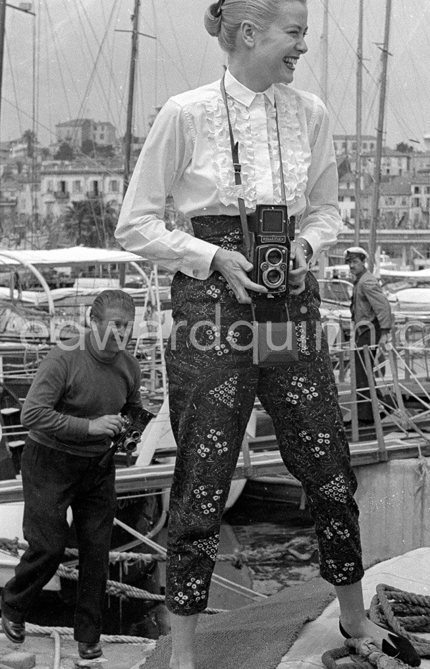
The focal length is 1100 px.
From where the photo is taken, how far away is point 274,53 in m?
2.99

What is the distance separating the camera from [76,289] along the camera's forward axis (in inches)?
789

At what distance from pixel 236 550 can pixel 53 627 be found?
732 cm

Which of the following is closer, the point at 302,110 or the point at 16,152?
the point at 302,110

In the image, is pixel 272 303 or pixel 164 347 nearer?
pixel 272 303

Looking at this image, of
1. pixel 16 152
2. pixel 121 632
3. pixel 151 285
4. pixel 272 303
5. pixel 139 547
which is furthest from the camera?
pixel 16 152

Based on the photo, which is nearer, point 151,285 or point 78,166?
point 151,285

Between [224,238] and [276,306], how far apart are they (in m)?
0.25

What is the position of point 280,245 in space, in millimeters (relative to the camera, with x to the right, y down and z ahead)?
(174, -235, 2913)

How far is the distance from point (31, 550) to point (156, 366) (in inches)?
311

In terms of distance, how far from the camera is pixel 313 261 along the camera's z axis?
10.2 feet

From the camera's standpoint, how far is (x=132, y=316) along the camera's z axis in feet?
16.5

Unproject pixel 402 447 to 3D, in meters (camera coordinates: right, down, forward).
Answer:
(1.88, 1.13, 10.94)

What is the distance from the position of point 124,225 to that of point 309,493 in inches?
36.3

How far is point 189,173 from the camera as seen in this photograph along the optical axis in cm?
303

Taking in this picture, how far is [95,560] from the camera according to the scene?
17.2ft

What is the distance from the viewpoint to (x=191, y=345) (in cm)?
296

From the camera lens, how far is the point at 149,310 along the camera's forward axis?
59.9ft

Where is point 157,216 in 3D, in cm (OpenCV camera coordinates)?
(-16, -33, 304)

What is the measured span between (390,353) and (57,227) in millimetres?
24598

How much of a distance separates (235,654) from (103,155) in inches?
1123

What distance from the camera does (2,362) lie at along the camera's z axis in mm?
12578

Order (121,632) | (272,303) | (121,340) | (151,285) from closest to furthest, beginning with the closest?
(272,303)
(121,340)
(121,632)
(151,285)
